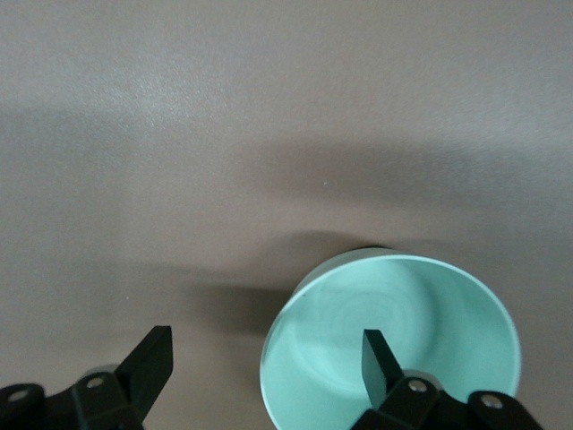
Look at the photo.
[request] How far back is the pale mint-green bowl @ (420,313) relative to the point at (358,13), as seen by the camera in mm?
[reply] approx. 34 millimeters
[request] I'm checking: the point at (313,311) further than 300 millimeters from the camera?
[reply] no
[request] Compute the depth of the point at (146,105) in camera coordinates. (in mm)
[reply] approx. 176 millimeters
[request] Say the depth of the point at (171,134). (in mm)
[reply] approx. 180 millimeters
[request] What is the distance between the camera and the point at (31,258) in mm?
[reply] approx. 196 millimeters
